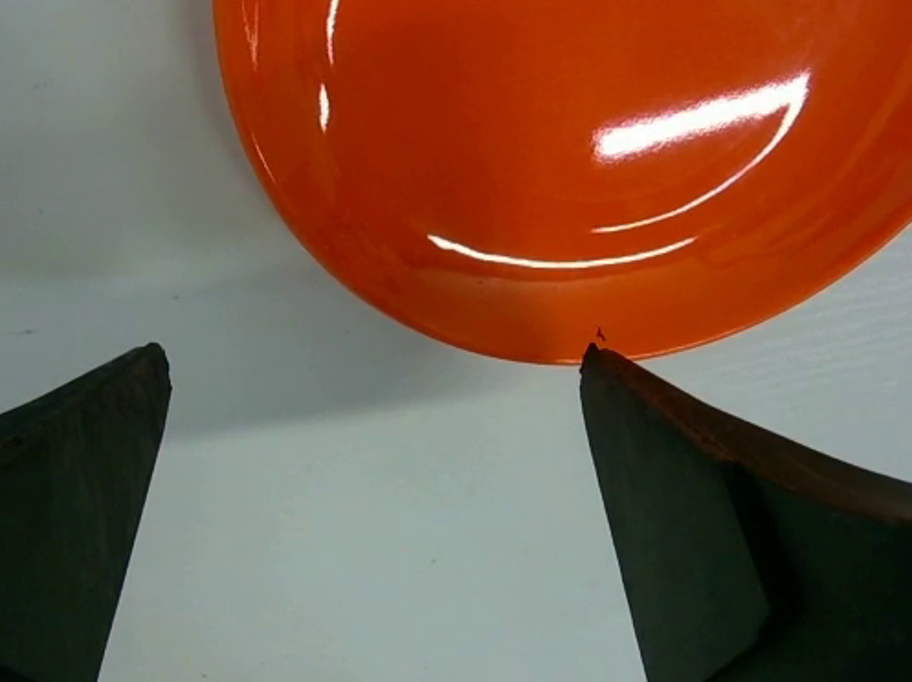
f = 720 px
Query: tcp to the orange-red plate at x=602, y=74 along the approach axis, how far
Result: 1.7 in
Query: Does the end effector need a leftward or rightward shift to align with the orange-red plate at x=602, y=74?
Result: right
